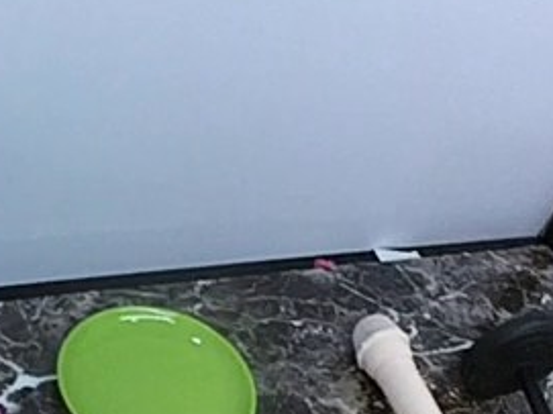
(1) What's the range from the camera to the point at (145, 37), in centimeters? A rough figure will do. Answer in a sentence.
Solution: The distance between the lens and the point at (145, 37) is 50 centimeters.
(2) What's the range from the camera to the point at (484, 410), in centimeters? A rough figure will do. Answer in a sentence.
Solution: The distance between the lens and the point at (484, 410) is 62 centimeters.
(3) What's the range from the camera to the point at (303, 98), in centimeters? A rough figure will do. Answer in a sentence.
Solution: The distance between the lens and the point at (303, 98) is 61 centimeters.
(4) What's the range from the camera to the point at (103, 396), in centimeters? A rough figure will do. Answer in a sentence.
Solution: The distance between the lens and the point at (103, 396) is 47 centimeters.
(5) What's the range from the camera to the point at (86, 215), in centimeters? A rough figure will do. Answer in a sentence.
Solution: The distance between the lens and the point at (86, 215) is 57 centimeters.
(6) What's the range from the camera to the point at (386, 25), in centimeters? A rough figure will do. Answer in a sentence.
Solution: The distance between the lens and the point at (386, 25) is 61 centimeters.
(7) How far is the point at (186, 402) from me, looking through this camera, in centimeters? A rough figure will do. Answer in a sentence.
Solution: The camera sees the point at (186, 402) at a depth of 50 centimeters.
